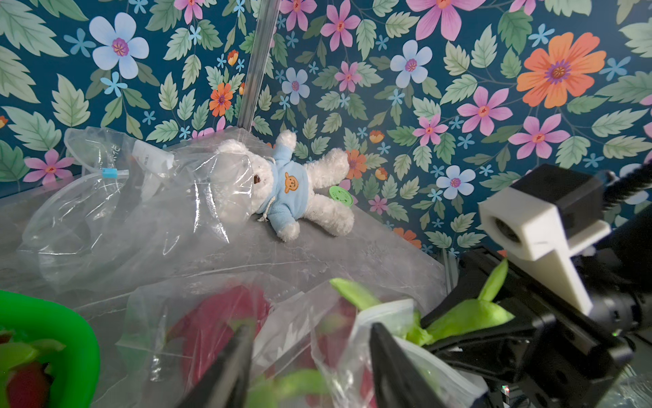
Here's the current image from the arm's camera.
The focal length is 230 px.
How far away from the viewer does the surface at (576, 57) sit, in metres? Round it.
0.43
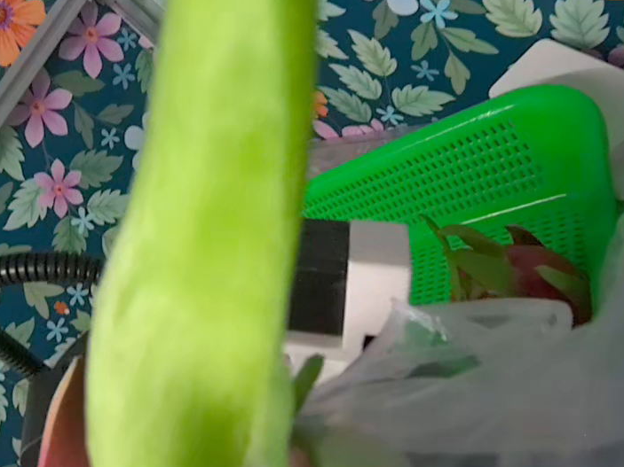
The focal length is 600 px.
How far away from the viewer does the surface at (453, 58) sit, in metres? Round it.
0.67
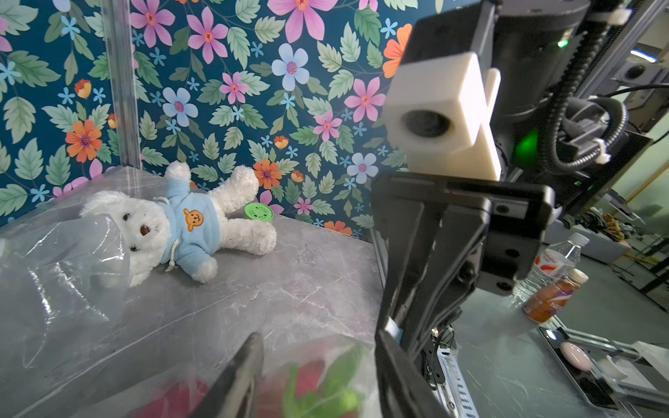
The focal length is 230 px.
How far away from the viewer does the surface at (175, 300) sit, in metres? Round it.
0.39
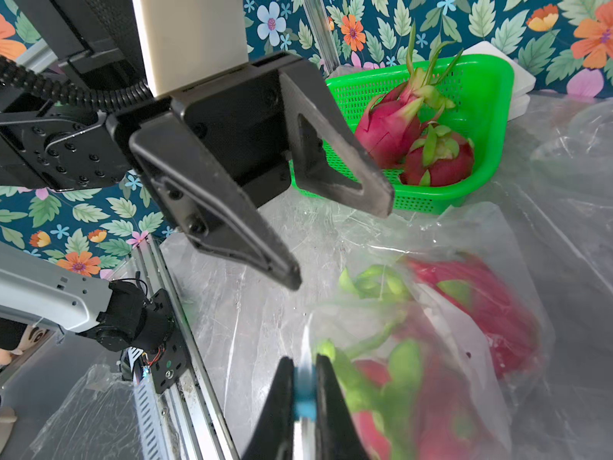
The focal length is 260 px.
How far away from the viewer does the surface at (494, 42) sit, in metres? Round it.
0.46
